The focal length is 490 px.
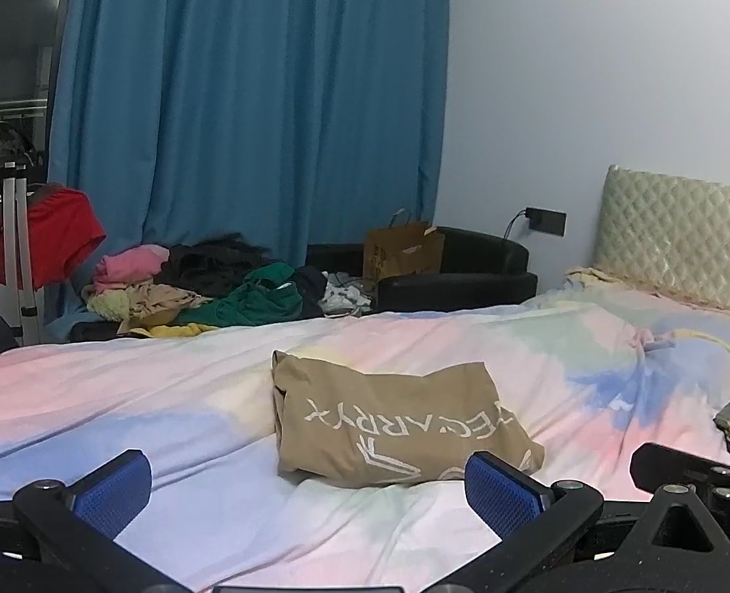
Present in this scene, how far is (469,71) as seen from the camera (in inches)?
80.75

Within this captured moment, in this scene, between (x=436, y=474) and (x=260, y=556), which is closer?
(x=260, y=556)

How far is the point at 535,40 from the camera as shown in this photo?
5.613 feet

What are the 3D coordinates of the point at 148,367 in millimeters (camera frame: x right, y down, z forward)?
(-329, 107, 687)

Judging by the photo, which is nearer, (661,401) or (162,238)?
(661,401)

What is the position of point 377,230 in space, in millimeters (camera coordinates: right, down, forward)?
(53, -260, 1933)

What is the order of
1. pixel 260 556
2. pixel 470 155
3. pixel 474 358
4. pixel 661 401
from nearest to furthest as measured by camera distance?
pixel 260 556 < pixel 661 401 < pixel 474 358 < pixel 470 155

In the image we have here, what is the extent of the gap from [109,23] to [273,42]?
647 millimetres

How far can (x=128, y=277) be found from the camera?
57.09 inches

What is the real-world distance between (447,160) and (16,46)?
1.973m

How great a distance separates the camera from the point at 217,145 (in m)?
1.704

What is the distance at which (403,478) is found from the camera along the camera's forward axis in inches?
19.68

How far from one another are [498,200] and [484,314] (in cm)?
104.7

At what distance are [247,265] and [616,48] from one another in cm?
154.2

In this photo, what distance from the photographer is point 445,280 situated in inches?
60.19

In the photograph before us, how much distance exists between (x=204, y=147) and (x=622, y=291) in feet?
4.946

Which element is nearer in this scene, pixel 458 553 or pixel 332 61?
pixel 458 553

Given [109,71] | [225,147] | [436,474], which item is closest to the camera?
[436,474]

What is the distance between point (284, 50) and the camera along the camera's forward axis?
1.755m

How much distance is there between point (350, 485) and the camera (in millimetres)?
498

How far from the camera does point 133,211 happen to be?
1.564 metres

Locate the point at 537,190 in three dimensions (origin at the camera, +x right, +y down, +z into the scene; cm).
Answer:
(68.6, -42.4, 182.2)

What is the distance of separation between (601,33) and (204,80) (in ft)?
4.880
